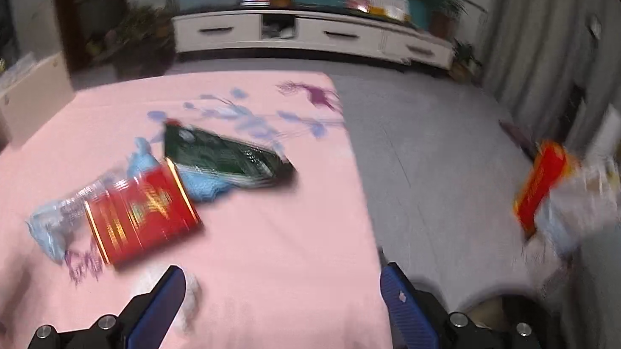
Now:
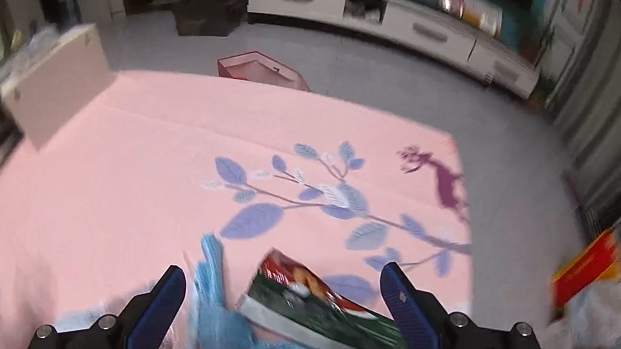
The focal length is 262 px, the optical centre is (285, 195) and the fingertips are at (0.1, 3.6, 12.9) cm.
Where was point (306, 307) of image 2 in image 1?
[198, 150]
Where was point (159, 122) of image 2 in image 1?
[109, 106]
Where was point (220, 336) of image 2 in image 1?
[139, 167]
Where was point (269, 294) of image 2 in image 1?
[175, 151]
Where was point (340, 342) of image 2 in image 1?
[226, 172]
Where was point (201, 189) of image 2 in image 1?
[138, 127]
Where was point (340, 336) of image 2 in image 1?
[225, 167]
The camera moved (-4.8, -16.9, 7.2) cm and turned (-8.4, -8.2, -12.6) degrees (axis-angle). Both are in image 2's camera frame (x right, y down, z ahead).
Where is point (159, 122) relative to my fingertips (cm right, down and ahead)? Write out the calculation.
Match in image 1: (109, 106)
Lens distortion: too large to triangulate
Estimated depth ≈ 28.6 cm
Right of the camera ≈ -15.5 cm
Down from the camera ≈ -9.1 cm
Offset = (right, down, depth) - fingertips = (-15.5, -9.1, 28.6) - (0.1, 3.6, 12.9) = (-15.6, -12.7, 15.7) cm
Is that point where the fingertips would close? no
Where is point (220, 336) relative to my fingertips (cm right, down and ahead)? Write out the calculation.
Match in image 1: (139, 167)
Lens distortion: too large to triangulate
Estimated depth ≈ 14.5 cm
Right of the camera ≈ -4.1 cm
Down from the camera ≈ 9.0 cm
Offset = (right, down, depth) - fingertips = (-4.1, 9.0, 14.5) - (0.1, 3.6, 12.9) = (-4.2, 5.4, 1.6) cm
Is that point where the fingertips would close? no
